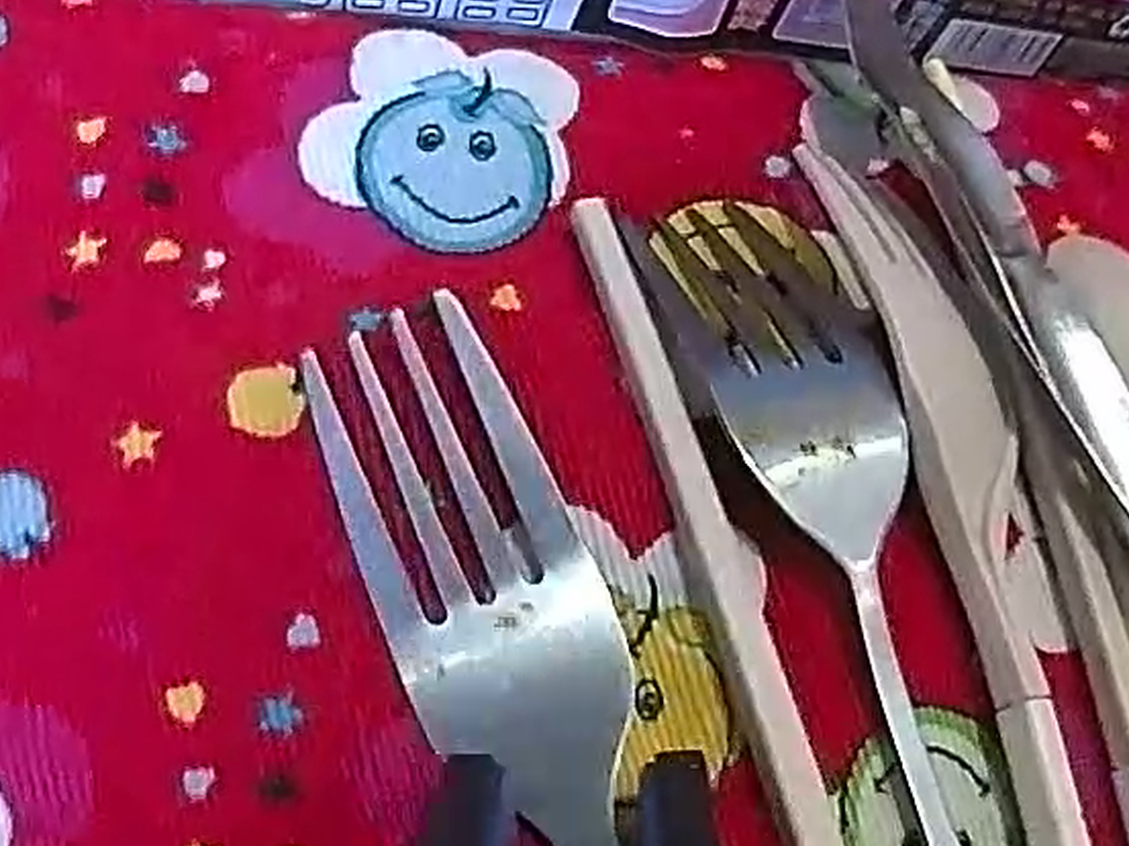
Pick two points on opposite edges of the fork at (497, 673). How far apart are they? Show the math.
True size ≈ 2.4 cm
Edges: (416, 711), (620, 618)
Size in the image = √((620 − 416)² + (711 − 618)²) = 224 px
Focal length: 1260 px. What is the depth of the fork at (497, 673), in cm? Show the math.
Depth = focal length × true size ÷ size in the image = 1260 × 2.4 ÷ 224 = 13.5 cm
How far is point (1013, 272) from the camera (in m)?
0.16
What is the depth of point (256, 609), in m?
0.13
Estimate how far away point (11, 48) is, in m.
0.15
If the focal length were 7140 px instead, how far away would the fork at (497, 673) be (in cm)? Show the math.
Depth = focal length × true size ÷ size in the image = 7140 × 2.4 ÷ 224 = 76.5 cm
